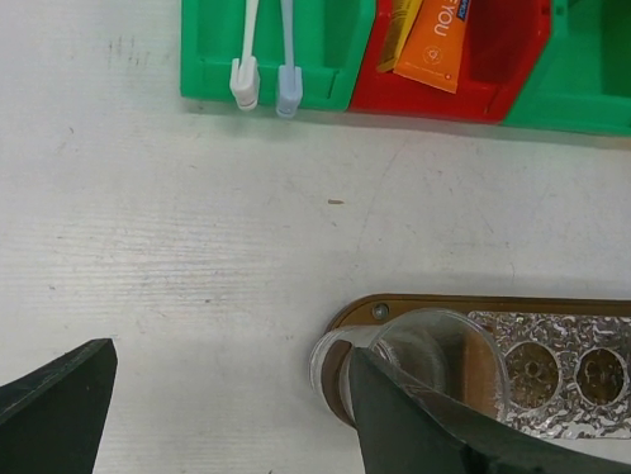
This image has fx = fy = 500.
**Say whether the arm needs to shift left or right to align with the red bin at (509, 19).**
right

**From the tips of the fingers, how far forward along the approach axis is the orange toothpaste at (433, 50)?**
around 27.6 cm

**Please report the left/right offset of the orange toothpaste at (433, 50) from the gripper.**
right 13.3 cm

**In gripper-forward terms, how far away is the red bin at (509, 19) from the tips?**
around 28.5 cm

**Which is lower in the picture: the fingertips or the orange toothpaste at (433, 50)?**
the fingertips

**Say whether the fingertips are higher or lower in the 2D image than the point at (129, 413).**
higher

